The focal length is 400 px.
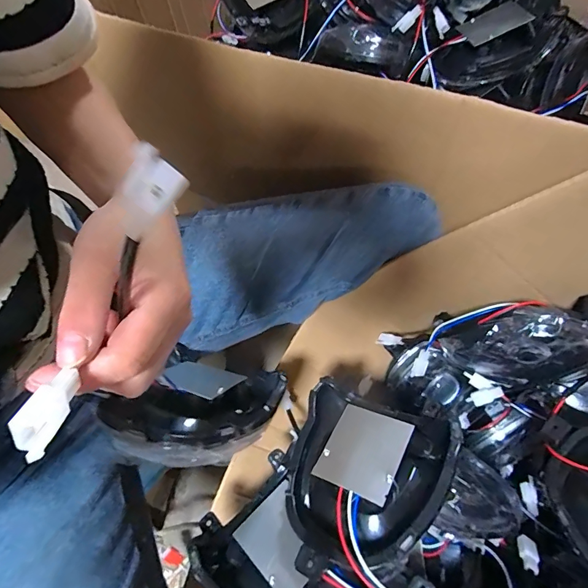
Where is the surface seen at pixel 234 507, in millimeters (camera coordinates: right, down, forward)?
(-61, 220, 424)

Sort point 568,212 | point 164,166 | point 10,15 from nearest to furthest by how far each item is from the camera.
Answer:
1. point 164,166
2. point 10,15
3. point 568,212

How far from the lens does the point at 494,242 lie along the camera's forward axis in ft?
1.091

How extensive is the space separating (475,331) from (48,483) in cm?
39.1

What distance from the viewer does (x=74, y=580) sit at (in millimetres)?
292

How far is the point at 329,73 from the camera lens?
348 millimetres

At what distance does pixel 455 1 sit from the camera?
47.3 cm

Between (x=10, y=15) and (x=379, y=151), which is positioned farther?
(x=379, y=151)

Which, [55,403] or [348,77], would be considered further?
[348,77]

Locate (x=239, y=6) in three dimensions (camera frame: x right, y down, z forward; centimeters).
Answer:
(-7.8, -40.9, 54.0)

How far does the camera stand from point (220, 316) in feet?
1.338

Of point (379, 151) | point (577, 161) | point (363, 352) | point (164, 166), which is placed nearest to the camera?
point (164, 166)

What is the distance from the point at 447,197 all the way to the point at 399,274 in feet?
0.305

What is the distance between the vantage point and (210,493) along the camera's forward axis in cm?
67.2

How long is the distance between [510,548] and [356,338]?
0.789 ft

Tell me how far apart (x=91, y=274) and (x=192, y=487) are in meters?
0.594

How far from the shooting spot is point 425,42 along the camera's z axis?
1.536 ft

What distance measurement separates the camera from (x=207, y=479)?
0.686 m

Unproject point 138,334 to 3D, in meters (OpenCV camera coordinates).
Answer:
(-0.066, 0.017, 0.172)

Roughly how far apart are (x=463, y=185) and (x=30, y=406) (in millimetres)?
384

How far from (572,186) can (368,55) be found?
1.098 ft

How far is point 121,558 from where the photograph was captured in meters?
0.319

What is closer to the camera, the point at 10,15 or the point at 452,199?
the point at 10,15
